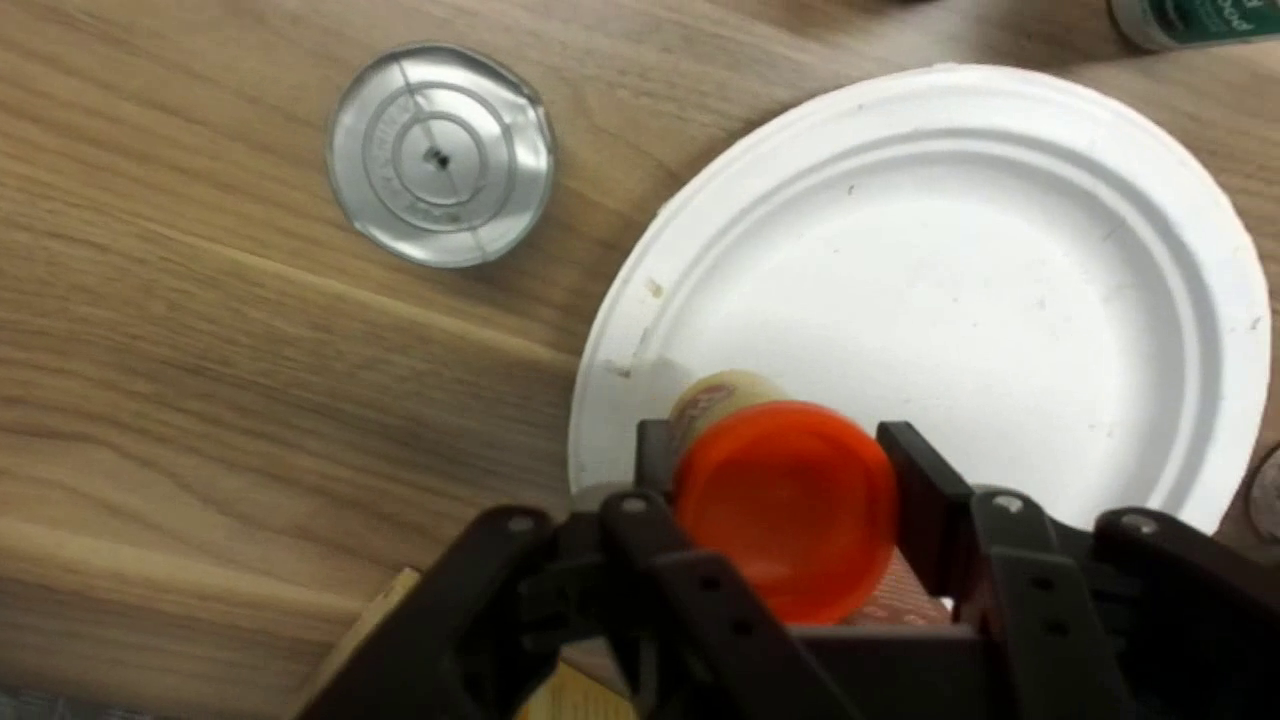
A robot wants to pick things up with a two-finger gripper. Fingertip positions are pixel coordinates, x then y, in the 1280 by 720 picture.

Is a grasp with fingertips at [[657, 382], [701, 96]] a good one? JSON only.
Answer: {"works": false, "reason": "misses"}

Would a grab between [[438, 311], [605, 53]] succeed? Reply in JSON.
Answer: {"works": true}

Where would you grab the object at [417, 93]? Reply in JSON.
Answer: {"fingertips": [[412, 7], [506, 287]]}

